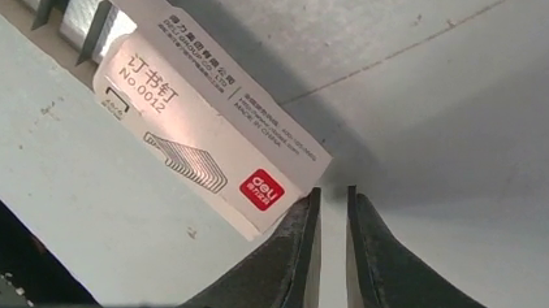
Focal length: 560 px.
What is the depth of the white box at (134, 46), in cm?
13.8
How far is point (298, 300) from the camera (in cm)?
7.9
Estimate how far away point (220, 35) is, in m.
0.138
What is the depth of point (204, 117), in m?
0.128
